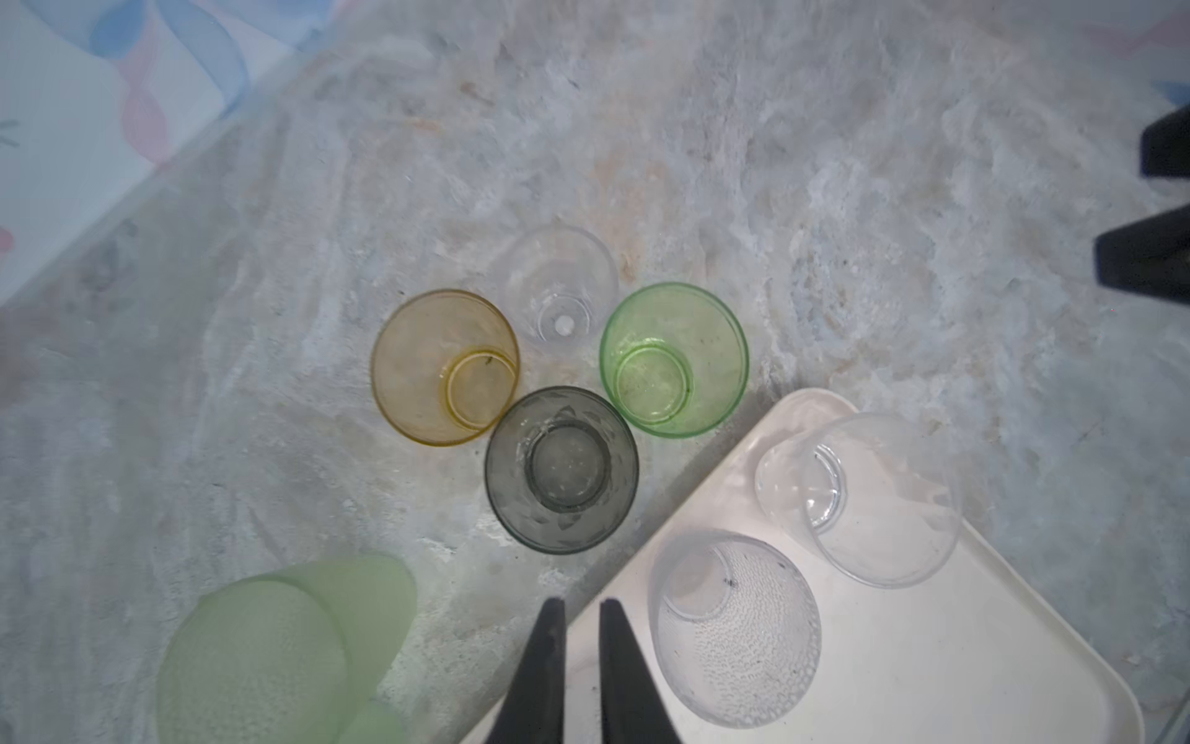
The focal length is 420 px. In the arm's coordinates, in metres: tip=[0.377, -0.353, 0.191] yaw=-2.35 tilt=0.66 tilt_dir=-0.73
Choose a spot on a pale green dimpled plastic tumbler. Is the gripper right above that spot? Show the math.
Pale green dimpled plastic tumbler: at (675, 347)
Going straight down, the gripper lands at: (589, 544)
Error right in the picture ≈ 0.059 m
Error up in the picture ≈ 0.110 m
Picture right, in the arm's axes = (cos(yaw), sin(yaw)) = (cos(-2.35), sin(-2.35)) = (-0.703, -0.711)
Picture up, in the arm's axes = (-sin(yaw), cos(yaw)) = (0.711, -0.703)
Move = error right × picture right + error up × picture up = 0.059 × (-0.703, -0.711) + 0.110 × (0.711, -0.703) = (0.037, -0.119) m
Goal = tip + move = (0.377, -0.353) + (0.037, -0.119) = (0.414, -0.472) m
Length of the move = √(0.037² + (-0.119)²) = 0.125 m
Lined up (within 0.02 m)? 0.125 ≥ 0.02, so no
